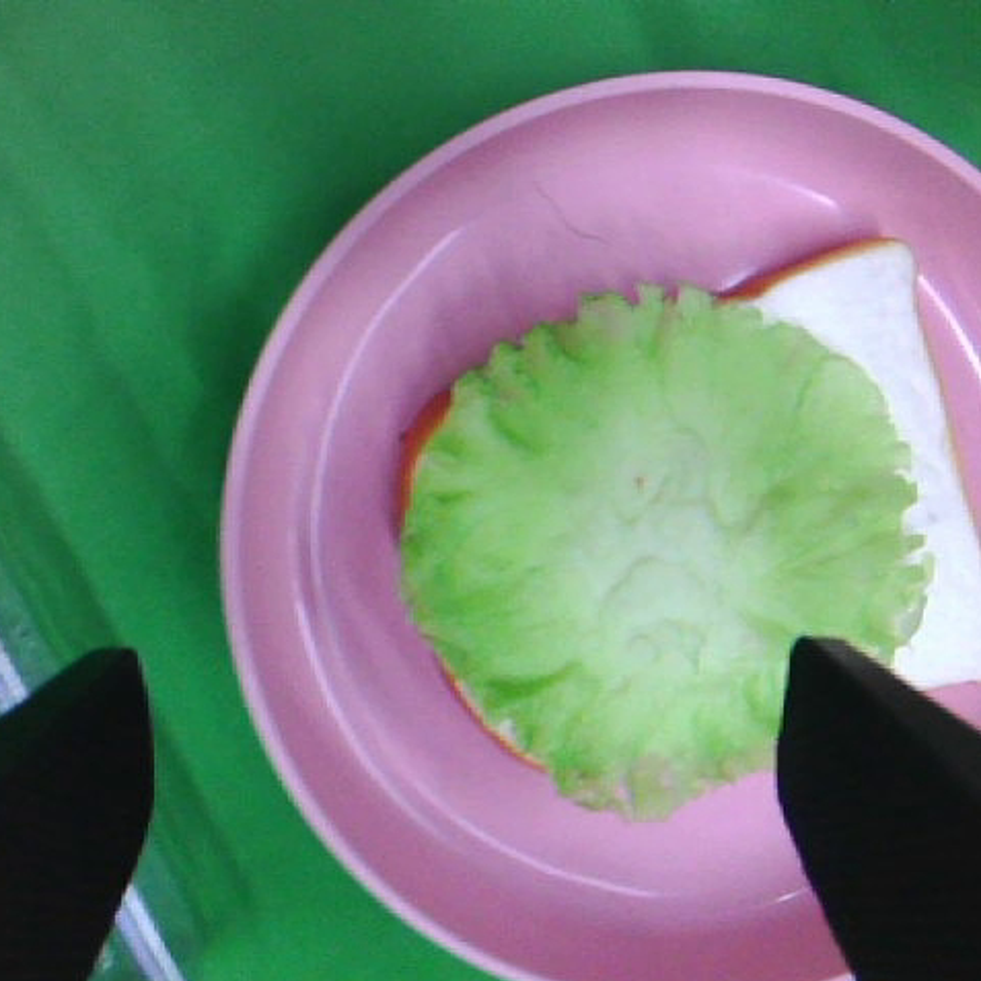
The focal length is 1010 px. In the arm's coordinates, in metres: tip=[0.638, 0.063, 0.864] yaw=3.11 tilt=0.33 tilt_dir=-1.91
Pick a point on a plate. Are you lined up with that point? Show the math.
Plate: pixel (706, 179)
Going straight down, the gripper lands at: (403, 569)
Gap right in the image ≈ 0.072 m
Gap up in the image ≈ 0.091 m
Image right, in the arm's axes = (cos(yaw), sin(yaw)) = (cos(3.11), sin(3.11)) = (-1.000, 0.032)
Image up, in the arm's axes = (-sin(yaw), cos(yaw)) = (-0.032, -1.000)
Move = gap right × image right + gap up × image up = 0.072 × (-1.000, 0.032) + 0.091 × (-0.032, -1.000) = (-0.075, -0.089) m
New position = tip + move = (0.638, 0.063) + (-0.075, -0.089) = (0.563, -0.026) m
Distance to move = √((-0.075)² + (-0.089)²) = 0.116 m
Lined up (within 0.02 m)? 0.116 ≥ 0.02, so no
